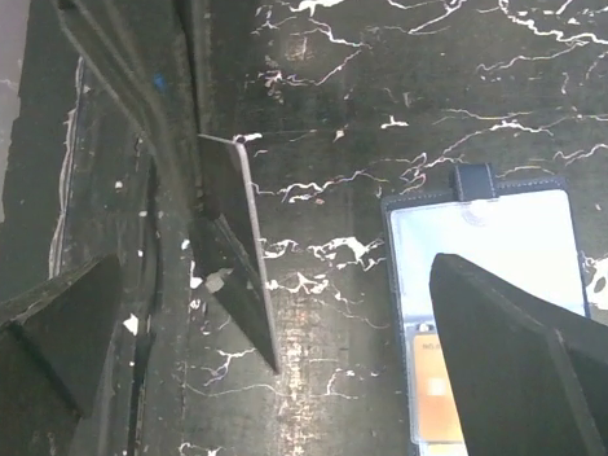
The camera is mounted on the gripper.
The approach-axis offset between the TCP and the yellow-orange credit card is 2.2 cm.
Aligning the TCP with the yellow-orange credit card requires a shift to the right.
